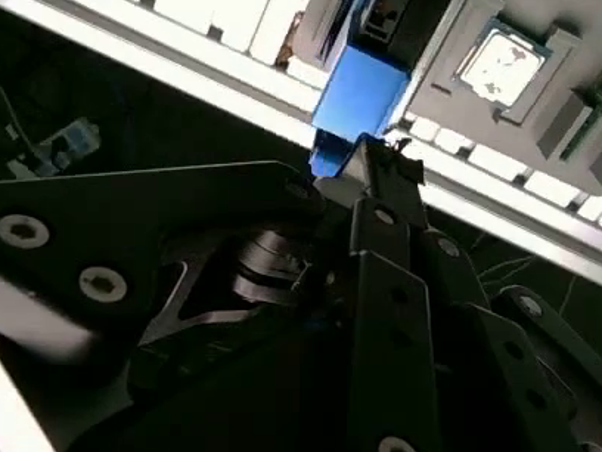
Of the pair the point at x=502, y=282 and the point at x=211, y=81, the one farther out is the point at x=502, y=282.
Relative to the camera, the point at x=312, y=235 sits at a depth of 11.5 cm.
In terms of distance to the camera, between the point at x=198, y=145 and the point at x=366, y=352 the larger belongs to the point at x=198, y=145.
